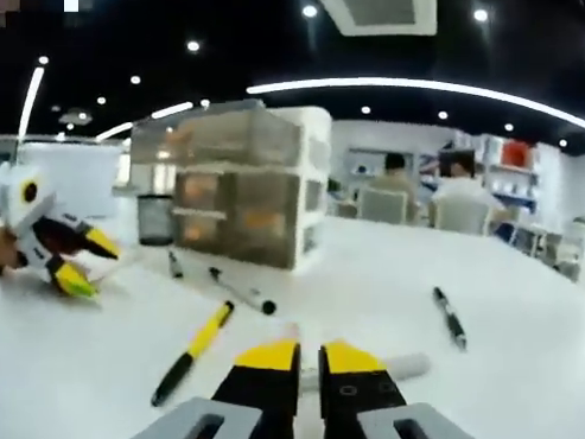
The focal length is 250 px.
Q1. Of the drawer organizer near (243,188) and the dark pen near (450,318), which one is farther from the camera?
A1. The drawer organizer.

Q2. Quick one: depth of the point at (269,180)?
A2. 34.4 cm.

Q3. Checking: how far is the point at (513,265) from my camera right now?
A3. 39.1 cm.

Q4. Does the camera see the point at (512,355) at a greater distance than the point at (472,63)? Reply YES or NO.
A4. NO.

